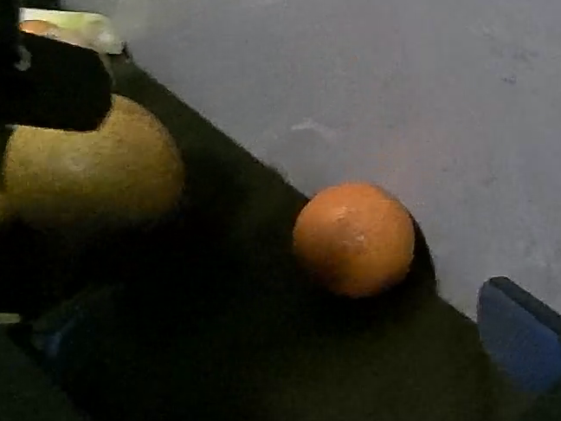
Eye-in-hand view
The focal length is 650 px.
<question>After the wrist spins the camera half a turn around its viewing axis, where would the large fruit at (96, 175) be relative to the orange at (354, 238): left or right?</question>
<answer>right</answer>
<question>Which appears later when sweeping across the photo from left to right, the large fruit at (96, 175) or the orange at (354, 238)?</question>
<answer>the orange</answer>
